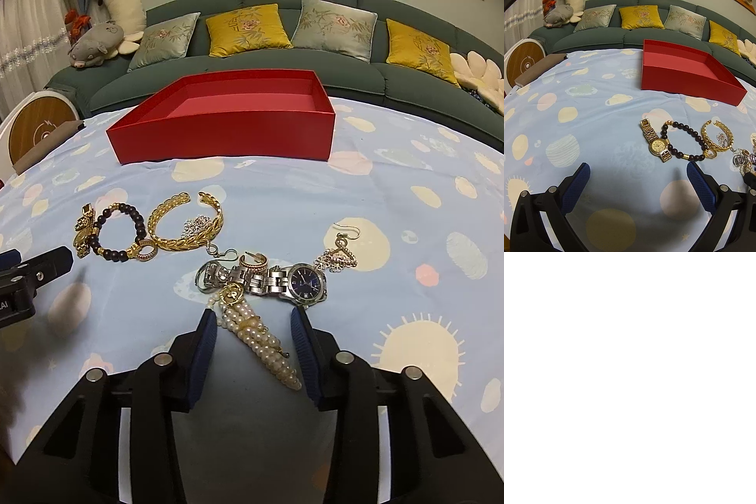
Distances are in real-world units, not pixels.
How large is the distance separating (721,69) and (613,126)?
34.7cm

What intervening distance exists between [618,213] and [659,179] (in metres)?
0.058

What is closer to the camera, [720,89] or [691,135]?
[691,135]

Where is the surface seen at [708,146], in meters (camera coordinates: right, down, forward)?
(0.110, 0.029, 0.142)

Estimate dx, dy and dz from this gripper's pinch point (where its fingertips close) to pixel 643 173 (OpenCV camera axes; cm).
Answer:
(0.4, 1.2, -0.5)

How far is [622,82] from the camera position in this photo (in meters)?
0.228

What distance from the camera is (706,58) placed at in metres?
0.320

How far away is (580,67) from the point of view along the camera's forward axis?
11.07 inches

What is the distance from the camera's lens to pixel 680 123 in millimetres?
160

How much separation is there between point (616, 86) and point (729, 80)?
29.2 centimetres

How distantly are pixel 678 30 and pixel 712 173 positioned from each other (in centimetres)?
131.8

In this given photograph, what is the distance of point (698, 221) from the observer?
0.083m

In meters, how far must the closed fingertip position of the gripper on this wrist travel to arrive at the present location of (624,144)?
0.029

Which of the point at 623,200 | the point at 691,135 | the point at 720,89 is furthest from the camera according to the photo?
the point at 720,89

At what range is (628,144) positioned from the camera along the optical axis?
0.146 m

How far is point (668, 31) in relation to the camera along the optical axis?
0.798 meters

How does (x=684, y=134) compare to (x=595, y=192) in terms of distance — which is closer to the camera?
(x=595, y=192)

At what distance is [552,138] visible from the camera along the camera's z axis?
149 mm

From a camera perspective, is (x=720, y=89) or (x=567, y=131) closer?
(x=567, y=131)

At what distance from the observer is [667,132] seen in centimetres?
15.8

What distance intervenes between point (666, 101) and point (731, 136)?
0.128m

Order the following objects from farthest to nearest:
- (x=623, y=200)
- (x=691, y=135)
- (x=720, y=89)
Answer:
(x=720, y=89), (x=691, y=135), (x=623, y=200)

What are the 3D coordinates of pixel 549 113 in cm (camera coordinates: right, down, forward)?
(-14.6, -2.4, 18.0)

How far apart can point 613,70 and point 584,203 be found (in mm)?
268

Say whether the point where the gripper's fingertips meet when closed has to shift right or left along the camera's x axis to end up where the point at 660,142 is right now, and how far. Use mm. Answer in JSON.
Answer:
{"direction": "right", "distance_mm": 27}

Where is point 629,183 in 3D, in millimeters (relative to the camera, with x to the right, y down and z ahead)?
(-1, 60, 117)

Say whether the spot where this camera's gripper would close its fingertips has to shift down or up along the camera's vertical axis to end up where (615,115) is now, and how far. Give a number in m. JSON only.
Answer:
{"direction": "up", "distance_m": 0.056}
